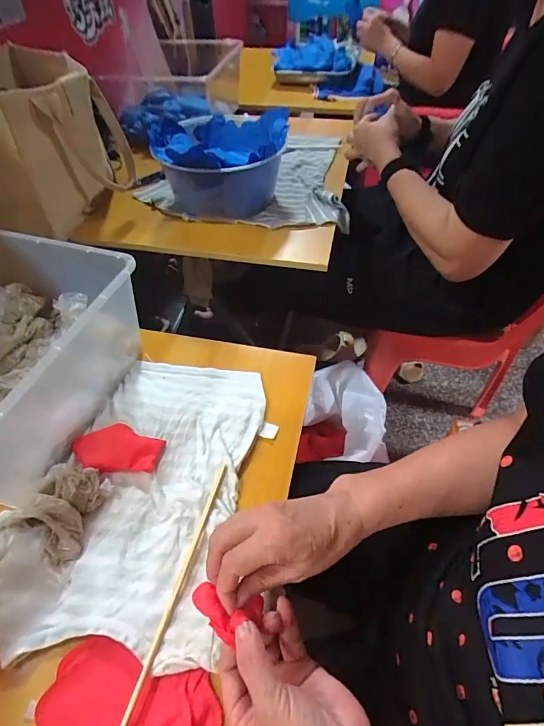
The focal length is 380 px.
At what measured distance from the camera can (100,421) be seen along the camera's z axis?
47.1 cm

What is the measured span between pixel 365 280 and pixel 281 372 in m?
0.363

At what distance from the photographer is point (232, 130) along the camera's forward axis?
716 millimetres

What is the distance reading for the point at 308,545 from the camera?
293mm

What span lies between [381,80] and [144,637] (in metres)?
1.699

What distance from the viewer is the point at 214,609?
29.3 centimetres

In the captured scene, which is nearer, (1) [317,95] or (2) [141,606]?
(2) [141,606]

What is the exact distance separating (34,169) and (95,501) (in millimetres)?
489

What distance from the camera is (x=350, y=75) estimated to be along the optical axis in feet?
4.130

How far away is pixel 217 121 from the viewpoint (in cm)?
71.7

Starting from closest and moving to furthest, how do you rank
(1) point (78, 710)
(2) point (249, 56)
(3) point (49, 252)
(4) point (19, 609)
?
(1) point (78, 710)
(4) point (19, 609)
(3) point (49, 252)
(2) point (249, 56)

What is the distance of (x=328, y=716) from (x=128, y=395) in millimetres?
377

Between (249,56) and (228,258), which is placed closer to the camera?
(228,258)

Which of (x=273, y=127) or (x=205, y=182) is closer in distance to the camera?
(x=205, y=182)

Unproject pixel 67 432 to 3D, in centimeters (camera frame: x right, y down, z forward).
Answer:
(-23.6, 8.0, 43.5)

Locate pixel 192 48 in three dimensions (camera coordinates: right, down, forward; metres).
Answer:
(-0.236, -0.940, 1.128)

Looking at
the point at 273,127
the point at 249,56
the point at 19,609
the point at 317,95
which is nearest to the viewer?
the point at 19,609

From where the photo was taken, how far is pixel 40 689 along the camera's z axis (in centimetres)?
31.6

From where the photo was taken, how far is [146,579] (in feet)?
1.187

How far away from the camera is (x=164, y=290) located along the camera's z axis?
3.769ft

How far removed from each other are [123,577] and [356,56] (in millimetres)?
1590

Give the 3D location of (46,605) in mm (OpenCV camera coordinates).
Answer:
(-209, 225, 349)

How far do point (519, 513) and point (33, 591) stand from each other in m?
0.419
